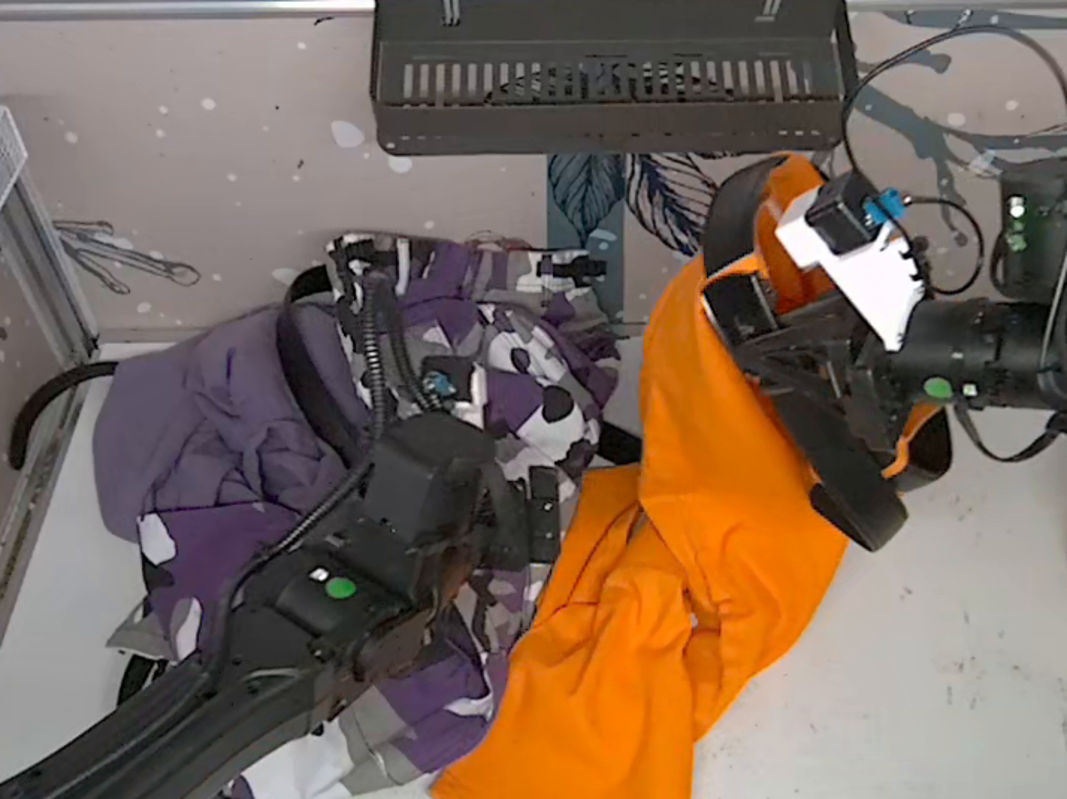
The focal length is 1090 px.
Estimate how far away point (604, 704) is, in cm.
90.9
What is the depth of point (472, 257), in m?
1.188
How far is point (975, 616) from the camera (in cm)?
100.0
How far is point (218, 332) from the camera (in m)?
1.215
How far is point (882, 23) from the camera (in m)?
1.007
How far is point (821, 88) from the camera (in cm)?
95.1
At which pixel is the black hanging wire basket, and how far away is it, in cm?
(455, 73), 95.9 cm
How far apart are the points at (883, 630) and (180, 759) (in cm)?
69.6
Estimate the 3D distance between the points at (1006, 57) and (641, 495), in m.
0.544
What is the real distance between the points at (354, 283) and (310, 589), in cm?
55.0
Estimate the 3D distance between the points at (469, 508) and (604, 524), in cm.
42.4
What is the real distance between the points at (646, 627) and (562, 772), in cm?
14.0
